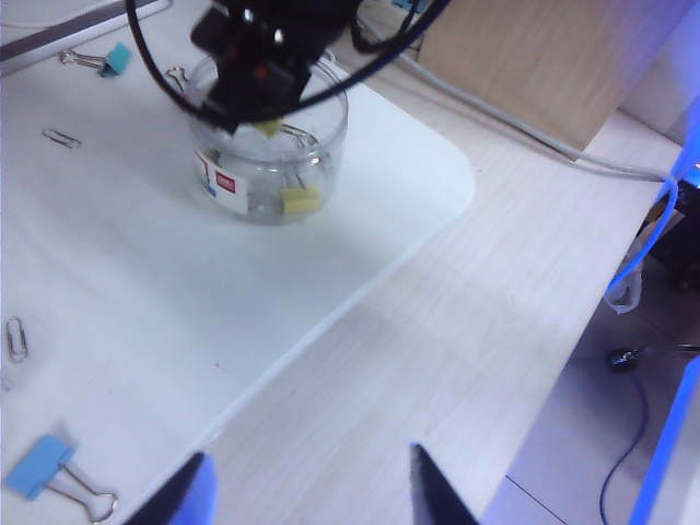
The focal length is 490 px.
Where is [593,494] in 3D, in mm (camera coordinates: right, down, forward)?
(512, 506, 1092)

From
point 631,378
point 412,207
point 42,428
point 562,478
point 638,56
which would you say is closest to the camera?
point 42,428

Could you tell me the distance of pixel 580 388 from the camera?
1.217 m

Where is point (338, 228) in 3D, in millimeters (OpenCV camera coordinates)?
(-14, -25, 342)

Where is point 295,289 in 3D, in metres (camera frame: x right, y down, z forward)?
(-0.040, 0.016, 0.312)

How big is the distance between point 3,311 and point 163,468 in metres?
0.126

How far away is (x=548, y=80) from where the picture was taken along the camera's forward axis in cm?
47.3

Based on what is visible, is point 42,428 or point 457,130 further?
point 457,130

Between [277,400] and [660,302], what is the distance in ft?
4.579

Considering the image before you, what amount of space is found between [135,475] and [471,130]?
0.422m

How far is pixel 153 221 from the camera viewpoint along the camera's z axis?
31.9cm

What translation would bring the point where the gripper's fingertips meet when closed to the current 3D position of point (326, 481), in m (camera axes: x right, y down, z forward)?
(-0.011, 0.098, 0.215)

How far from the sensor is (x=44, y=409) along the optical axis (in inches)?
9.86

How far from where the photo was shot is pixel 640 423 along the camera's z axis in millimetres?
1196

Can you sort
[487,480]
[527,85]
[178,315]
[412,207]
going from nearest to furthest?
1. [178,315]
2. [487,480]
3. [412,207]
4. [527,85]

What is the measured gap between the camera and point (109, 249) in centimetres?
30.3

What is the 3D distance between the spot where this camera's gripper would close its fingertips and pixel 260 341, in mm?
200

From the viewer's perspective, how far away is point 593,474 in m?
1.116

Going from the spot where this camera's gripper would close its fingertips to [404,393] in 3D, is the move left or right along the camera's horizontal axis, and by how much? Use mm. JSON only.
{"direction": "right", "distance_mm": 41}

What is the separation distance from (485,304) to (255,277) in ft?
0.624

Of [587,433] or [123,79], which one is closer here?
[123,79]

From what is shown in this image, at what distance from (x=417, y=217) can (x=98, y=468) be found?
245 millimetres

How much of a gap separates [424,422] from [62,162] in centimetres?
29.9

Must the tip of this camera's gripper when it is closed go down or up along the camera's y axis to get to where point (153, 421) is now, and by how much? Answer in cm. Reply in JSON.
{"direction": "down", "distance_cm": 4.3}

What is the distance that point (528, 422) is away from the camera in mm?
354

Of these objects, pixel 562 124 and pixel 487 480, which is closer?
pixel 487 480

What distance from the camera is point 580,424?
116.9 centimetres
